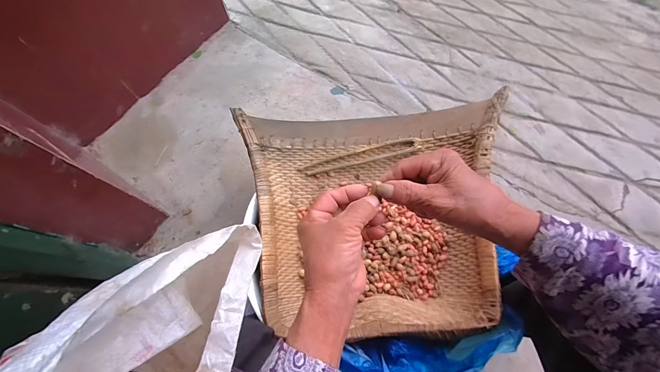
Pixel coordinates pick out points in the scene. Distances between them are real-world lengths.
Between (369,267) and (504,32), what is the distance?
1.08m

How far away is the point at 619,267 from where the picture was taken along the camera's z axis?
240mm

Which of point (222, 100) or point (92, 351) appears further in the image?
point (222, 100)

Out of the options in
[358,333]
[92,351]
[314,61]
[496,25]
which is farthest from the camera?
[496,25]

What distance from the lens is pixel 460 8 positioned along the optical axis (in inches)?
47.32

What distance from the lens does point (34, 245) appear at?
0.47m

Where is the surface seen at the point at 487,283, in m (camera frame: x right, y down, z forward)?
(0.246, 0.153, 0.473)

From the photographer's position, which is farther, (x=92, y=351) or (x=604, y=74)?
(x=604, y=74)

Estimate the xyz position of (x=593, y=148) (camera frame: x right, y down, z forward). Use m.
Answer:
(0.765, -0.108, 0.877)

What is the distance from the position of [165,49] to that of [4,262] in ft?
2.21

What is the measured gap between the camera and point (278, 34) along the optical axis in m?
1.02

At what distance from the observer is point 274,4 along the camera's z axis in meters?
1.10

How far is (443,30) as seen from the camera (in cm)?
110.5

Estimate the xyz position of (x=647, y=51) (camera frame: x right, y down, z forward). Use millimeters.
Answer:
(1178, -496, 1123)

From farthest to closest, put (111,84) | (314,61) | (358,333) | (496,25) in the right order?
(496,25) → (314,61) → (111,84) → (358,333)

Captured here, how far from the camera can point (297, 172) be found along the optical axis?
2.107 feet

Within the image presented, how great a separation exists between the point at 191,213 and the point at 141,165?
0.22 metres

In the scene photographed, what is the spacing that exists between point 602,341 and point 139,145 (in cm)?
99.2

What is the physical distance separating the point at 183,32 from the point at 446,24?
35.76 inches

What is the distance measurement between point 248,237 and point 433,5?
4.106ft

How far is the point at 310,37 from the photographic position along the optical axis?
1.02m

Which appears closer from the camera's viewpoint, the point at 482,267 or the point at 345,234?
the point at 345,234

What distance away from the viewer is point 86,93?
0.77 m
